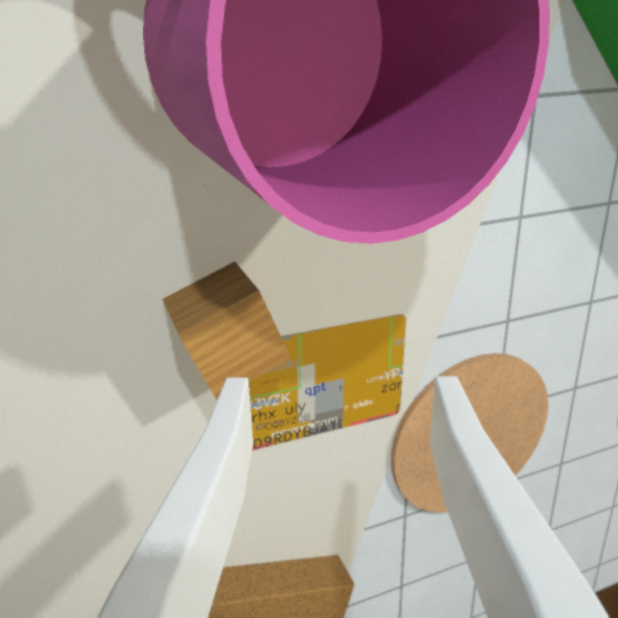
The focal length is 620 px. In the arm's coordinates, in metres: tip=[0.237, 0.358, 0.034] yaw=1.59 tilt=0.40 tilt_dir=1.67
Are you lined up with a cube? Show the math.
Cube: pixel (227, 327)
Spot straight below the gripper: (268, 319)
Offset right in the picture ≈ -0.015 m
Offset up in the picture ≈ 0.000 m
Picture right, in the arm's axes = (cos(yaw), sin(yaw)) = (cos(1.59), sin(1.59)) = (-0.019, 1.000)
Picture up, in the arm's axes = (-sin(yaw), cos(yaw)) = (-1.000, -0.019)
Move = offset right · picture right + offset up · picture up = -0.015 · (-0.019, 1.000) + 0.000 · (-1.000, -0.019) = (0.000, -0.015) m
Target = tip + move = (0.237, 0.358) + (0.000, -0.015) = (0.237, 0.343) m
Length of the move = √(0.000² + (-0.015)²) = 0.015 m
Lined up (within 0.02 m)? 0.015 < 0.02, so yes
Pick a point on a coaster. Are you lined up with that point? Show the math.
Coaster: pixel (498, 408)
Spot straight below the gripper: (268, 319)
Offset right in the picture ≈ 0.131 m
Offset up in the picture ≈ -0.090 m
Picture right, in the arm's axes = (cos(yaw), sin(yaw)) = (cos(1.59), sin(1.59)) = (-0.019, 1.000)
Picture up, in the arm's axes = (-sin(yaw), cos(yaw)) = (-1.000, -0.019)
Move = offset right · picture right + offset up · picture up = 0.131 · (-0.019, 1.000) + (-0.090) · (-1.000, -0.019) = (0.088, 0.133) m
Target = tip + move = (0.237, 0.358) + (0.088, 0.133) = (0.325, 0.491) m
Length of the move = √(0.088² + 0.133²) = 0.159 m
Lined up (within 0.02 m)? 0.159 ≥ 0.02, so no
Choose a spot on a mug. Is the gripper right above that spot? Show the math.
Mug: pixel (352, 101)
Spot straight below the gripper: (268, 319)
Offset right in the picture ≈ 0.045 m
Offset up in the picture ≈ 0.068 m
Picture right, in the arm's axes = (cos(yaw), sin(yaw)) = (cos(1.59), sin(1.59)) = (-0.019, 1.000)
Picture up, in the arm's axes = (-sin(yaw), cos(yaw)) = (-1.000, -0.019)
Move = offset right · picture right + offset up · picture up = 0.045 · (-0.019, 1.000) + 0.068 · (-1.000, -0.019) = (-0.069, 0.044) m
Target = tip + move = (0.237, 0.358) + (-0.069, 0.044) = (0.168, 0.402) m
Length of the move = √((-0.069)² + 0.044²) = 0.082 m
Lined up (within 0.02 m)? 0.082 ≥ 0.02, so no
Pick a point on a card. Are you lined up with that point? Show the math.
Card: pixel (330, 381)
Spot straight below the gripper: (268, 319)
Offset right in the picture ≈ 0.037 m
Offset up in the picture ≈ -0.052 m
Picture right, in the arm's axes = (cos(yaw), sin(yaw)) = (cos(1.59), sin(1.59)) = (-0.019, 1.000)
Picture up, in the arm's axes = (-sin(yaw), cos(yaw)) = (-1.000, -0.019)
Move = offset right · picture right + offset up · picture up = 0.037 · (-0.019, 1.000) + (-0.052) · (-1.000, -0.019) = (0.051, 0.038) m
Target = tip + move = (0.237, 0.358) + (0.051, 0.038) = (0.288, 0.396) m
Length of the move = √(0.051² + 0.038²) = 0.064 m
Lined up (within 0.02 m)? 0.064 ≥ 0.02, so no
